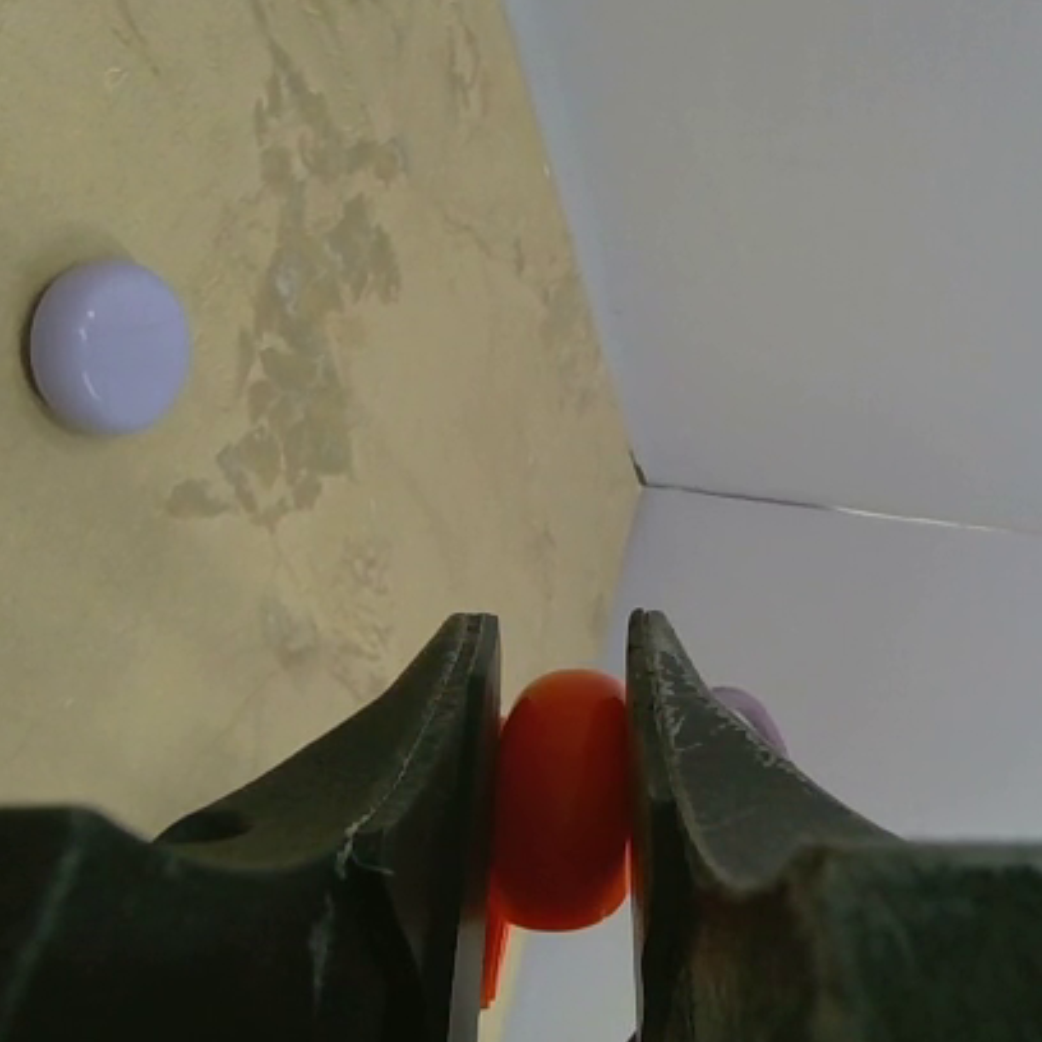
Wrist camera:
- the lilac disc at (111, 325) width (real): 1.7 inches.
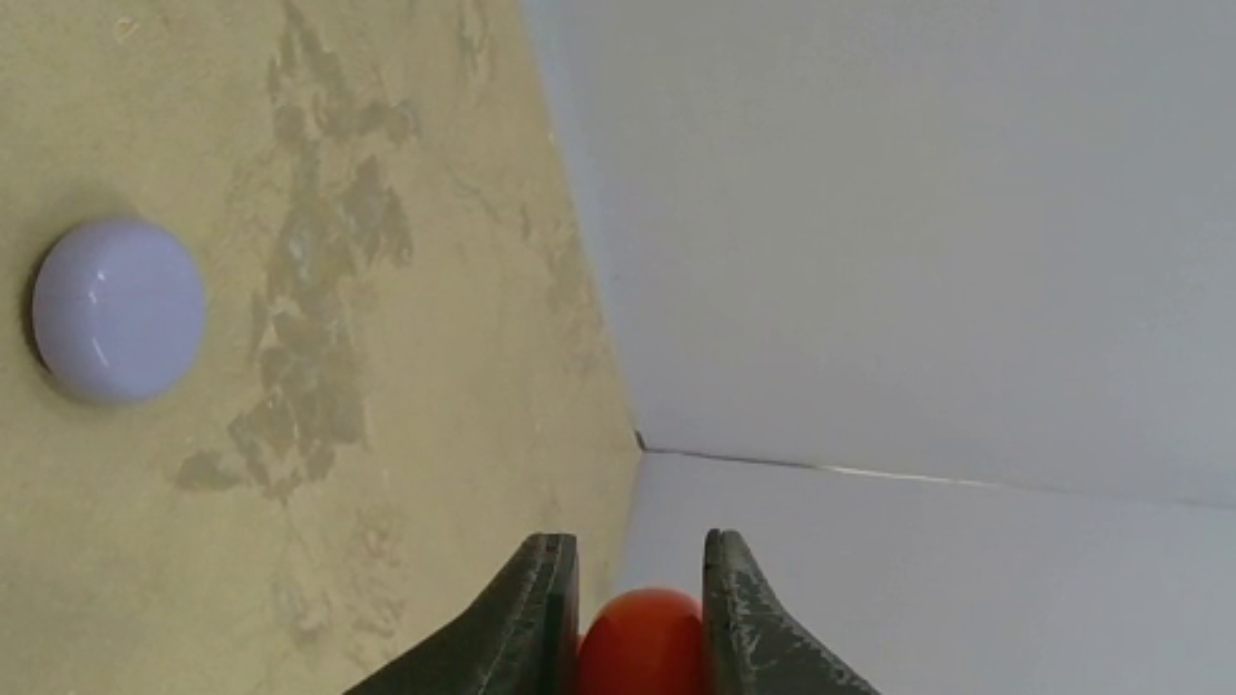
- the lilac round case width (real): 1.7 inches.
